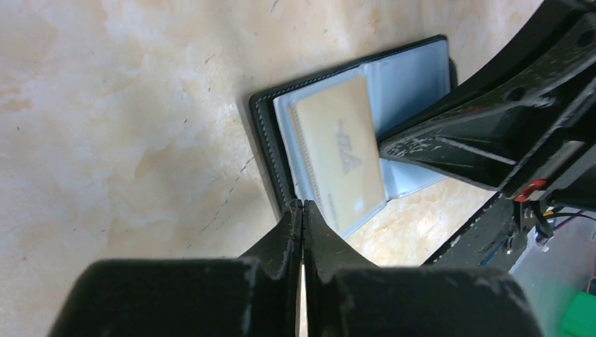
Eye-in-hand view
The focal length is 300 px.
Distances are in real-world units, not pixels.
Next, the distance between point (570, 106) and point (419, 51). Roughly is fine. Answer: 9 cm
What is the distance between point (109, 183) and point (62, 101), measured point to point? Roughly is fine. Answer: 3 cm
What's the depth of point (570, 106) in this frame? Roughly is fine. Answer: 15 cm
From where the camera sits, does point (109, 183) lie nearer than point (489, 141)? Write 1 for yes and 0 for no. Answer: 1
